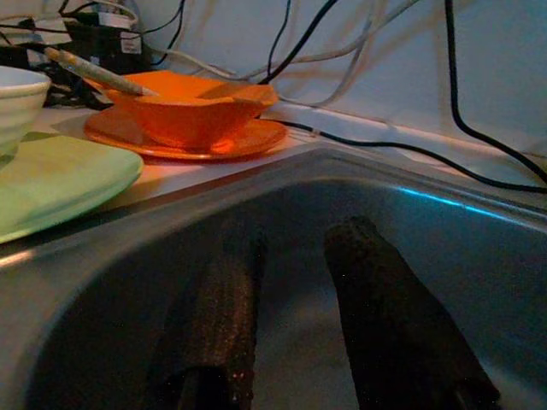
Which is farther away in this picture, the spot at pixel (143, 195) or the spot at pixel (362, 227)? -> the spot at pixel (143, 195)
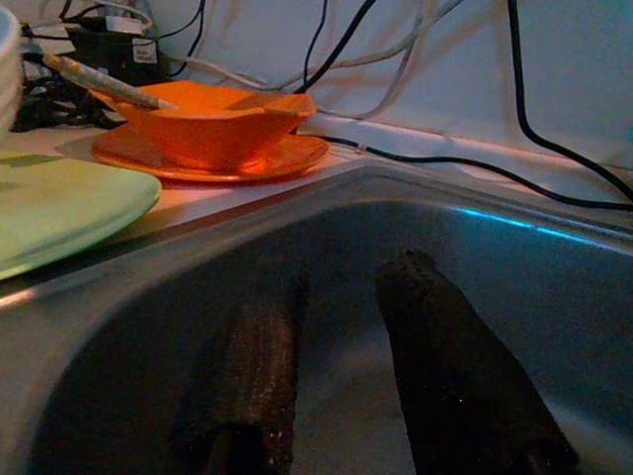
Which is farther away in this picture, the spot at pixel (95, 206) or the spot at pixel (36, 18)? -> the spot at pixel (36, 18)
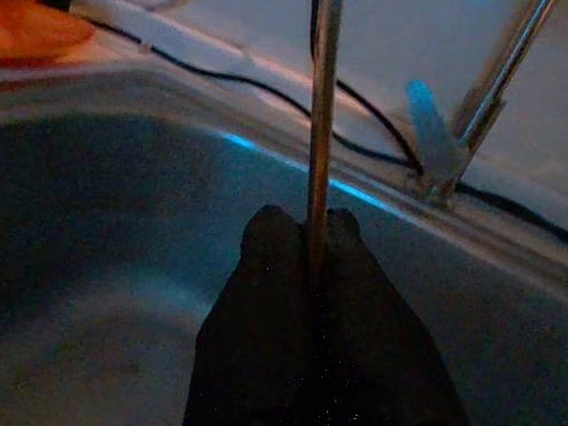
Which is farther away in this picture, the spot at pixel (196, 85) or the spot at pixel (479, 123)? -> the spot at pixel (196, 85)
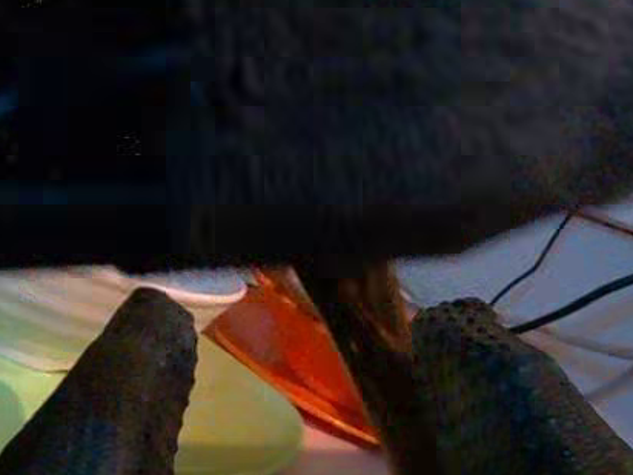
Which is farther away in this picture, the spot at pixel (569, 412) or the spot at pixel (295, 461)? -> the spot at pixel (295, 461)
